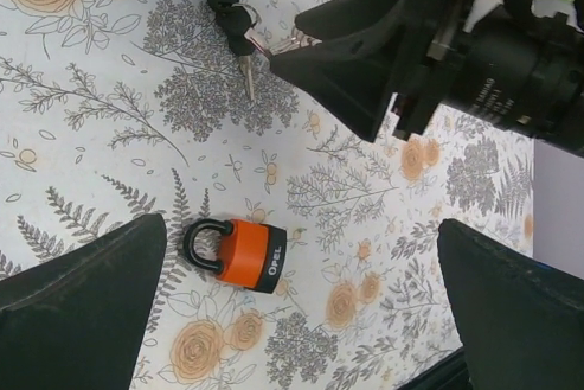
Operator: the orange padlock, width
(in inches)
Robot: 1.6 inches.
